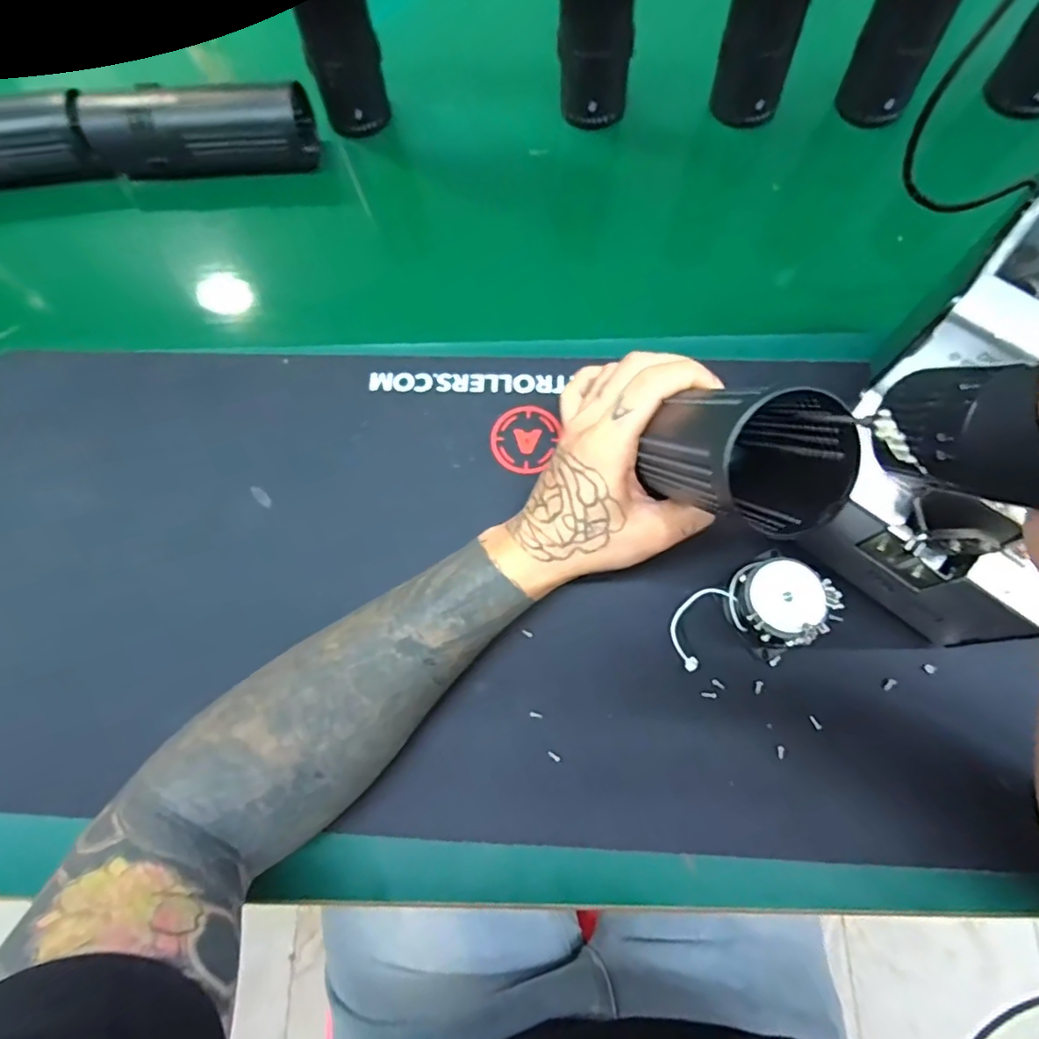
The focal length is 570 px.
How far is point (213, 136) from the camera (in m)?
0.431
